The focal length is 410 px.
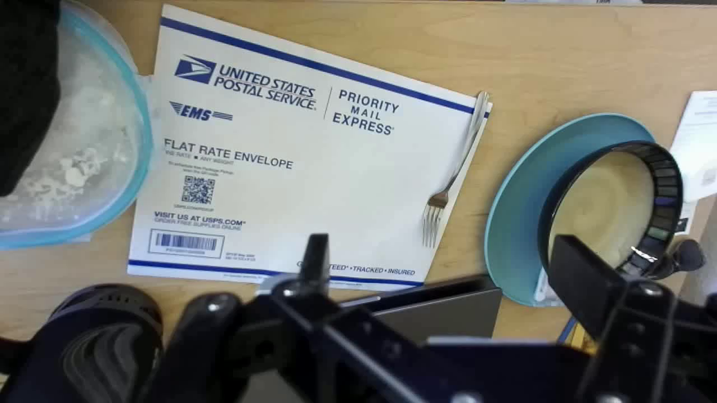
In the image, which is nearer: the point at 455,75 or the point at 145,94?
the point at 145,94

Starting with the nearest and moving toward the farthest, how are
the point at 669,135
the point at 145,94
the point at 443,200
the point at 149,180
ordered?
the point at 145,94 < the point at 149,180 < the point at 443,200 < the point at 669,135

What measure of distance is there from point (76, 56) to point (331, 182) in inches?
8.93

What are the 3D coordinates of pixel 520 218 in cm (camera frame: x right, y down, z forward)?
(19.9, 1.9, 51.6)

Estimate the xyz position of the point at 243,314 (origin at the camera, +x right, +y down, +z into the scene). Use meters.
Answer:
(-0.032, 0.030, 0.110)

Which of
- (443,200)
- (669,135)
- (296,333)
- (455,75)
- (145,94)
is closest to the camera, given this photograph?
(296,333)

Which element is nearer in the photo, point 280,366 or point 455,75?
point 280,366

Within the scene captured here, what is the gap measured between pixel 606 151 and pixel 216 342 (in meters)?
0.47

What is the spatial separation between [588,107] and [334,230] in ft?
1.08

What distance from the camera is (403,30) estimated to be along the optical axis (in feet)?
1.23

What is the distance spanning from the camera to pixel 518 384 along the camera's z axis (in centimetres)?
8.3

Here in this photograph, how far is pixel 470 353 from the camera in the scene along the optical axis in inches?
3.65

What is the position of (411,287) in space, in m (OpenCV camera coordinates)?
(0.062, 0.104, 0.503)

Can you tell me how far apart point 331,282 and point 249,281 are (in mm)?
90

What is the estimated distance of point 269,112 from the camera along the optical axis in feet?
1.21

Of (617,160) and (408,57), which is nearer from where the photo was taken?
(408,57)

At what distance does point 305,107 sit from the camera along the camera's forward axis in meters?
0.38

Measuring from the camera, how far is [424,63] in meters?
0.40

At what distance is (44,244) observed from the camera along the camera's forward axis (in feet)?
1.09

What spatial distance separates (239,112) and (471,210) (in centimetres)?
28.2

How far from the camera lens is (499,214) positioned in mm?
499

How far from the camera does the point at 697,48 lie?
0.49 meters

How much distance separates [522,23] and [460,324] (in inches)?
13.58
